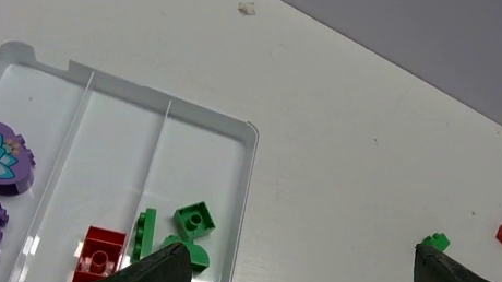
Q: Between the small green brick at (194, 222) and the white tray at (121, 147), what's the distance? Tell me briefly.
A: Best guess: 11.3 cm.
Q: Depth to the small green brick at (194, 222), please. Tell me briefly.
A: About 46.1 cm.
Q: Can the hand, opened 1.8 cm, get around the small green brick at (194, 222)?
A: no
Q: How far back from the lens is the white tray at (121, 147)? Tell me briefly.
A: Estimated at 45.9 cm.
